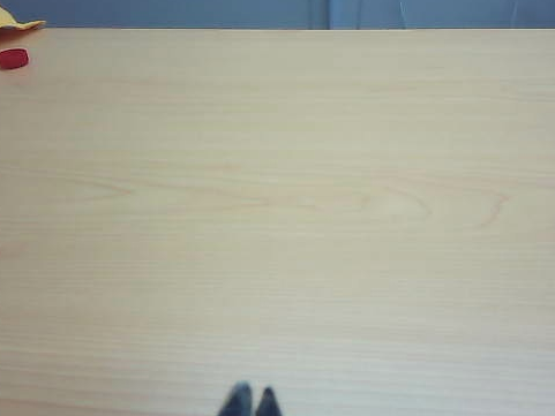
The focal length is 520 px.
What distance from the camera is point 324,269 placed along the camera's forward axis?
12.33 inches

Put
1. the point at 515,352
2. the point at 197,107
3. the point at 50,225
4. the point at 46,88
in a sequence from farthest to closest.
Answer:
the point at 46,88, the point at 197,107, the point at 50,225, the point at 515,352

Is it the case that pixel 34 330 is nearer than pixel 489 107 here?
Yes

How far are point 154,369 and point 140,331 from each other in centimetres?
2.7

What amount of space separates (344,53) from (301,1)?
4.378ft

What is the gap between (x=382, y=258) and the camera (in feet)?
1.041

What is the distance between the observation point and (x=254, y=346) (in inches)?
10.65

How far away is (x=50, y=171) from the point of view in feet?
1.390

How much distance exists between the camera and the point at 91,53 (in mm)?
645

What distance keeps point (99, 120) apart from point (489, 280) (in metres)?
0.369

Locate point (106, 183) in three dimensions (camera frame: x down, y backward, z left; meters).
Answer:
(-0.018, -0.405, 0.129)

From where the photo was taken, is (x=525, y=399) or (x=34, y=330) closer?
(x=525, y=399)

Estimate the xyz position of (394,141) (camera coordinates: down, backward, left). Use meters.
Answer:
(-0.056, -0.433, -0.098)

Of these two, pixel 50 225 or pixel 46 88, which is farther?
pixel 46 88

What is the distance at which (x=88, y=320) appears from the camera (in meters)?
0.292

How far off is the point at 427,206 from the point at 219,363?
17.9 centimetres

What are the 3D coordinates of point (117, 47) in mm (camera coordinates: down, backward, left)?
(-198, -657, 197)

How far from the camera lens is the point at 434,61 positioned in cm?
57.3

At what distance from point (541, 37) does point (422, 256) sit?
1.482 ft

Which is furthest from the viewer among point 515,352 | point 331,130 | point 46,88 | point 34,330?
point 46,88

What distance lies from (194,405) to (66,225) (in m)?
0.177

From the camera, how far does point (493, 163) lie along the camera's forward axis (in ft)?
1.304

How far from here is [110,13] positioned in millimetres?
1912
